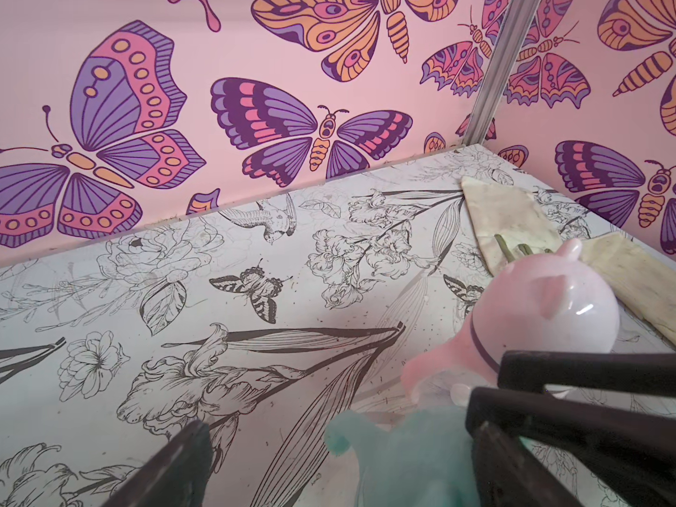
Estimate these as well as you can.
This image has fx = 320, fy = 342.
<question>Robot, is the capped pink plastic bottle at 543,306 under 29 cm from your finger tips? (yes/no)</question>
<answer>Yes.</answer>
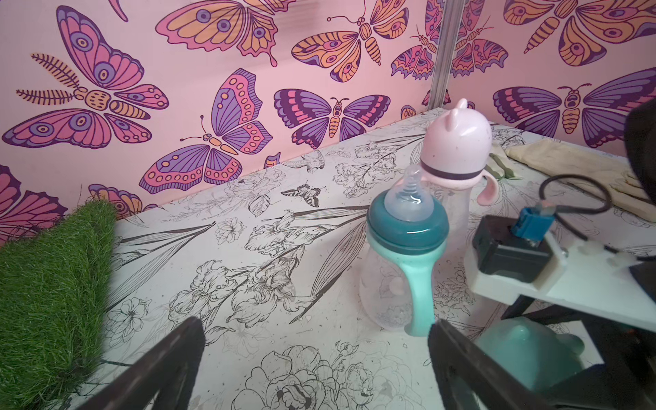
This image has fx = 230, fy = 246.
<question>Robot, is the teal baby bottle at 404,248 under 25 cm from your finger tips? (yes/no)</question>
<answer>Yes.</answer>
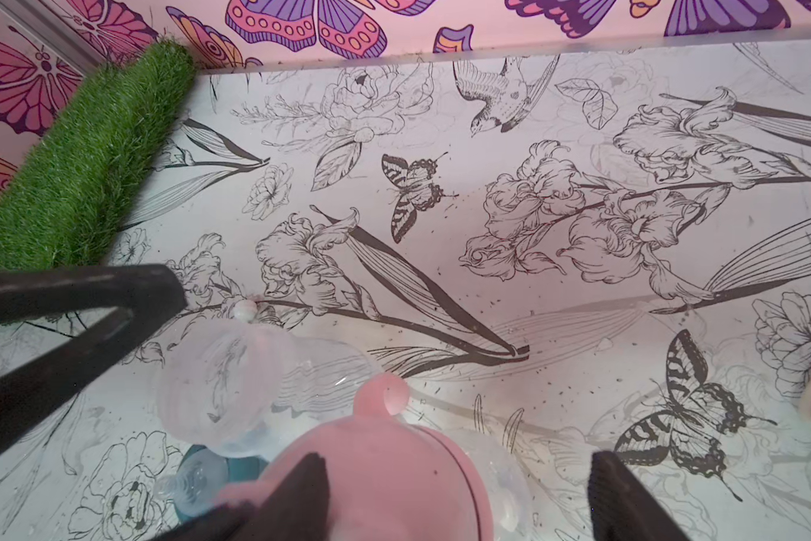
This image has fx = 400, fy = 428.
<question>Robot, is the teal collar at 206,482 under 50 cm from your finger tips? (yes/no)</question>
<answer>Yes.</answer>
